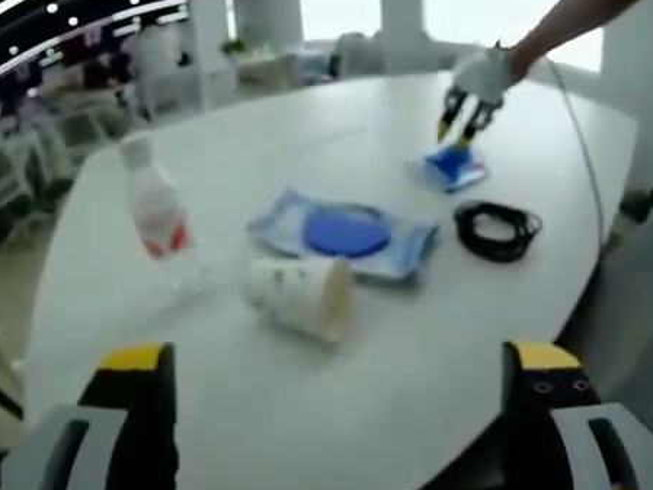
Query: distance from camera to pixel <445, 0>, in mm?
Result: It's roughly 2039 millimeters from the lens.
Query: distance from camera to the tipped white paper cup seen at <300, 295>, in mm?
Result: It's roughly 237 millimeters from the lens.
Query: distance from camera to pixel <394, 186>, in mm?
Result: It's roughly 473 millimeters from the lens.
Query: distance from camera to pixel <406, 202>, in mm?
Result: It's roughly 432 millimeters from the lens.
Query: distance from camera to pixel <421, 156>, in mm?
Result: It's roughly 558 millimeters from the lens.
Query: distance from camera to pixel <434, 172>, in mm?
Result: It's roughly 452 millimeters from the lens.
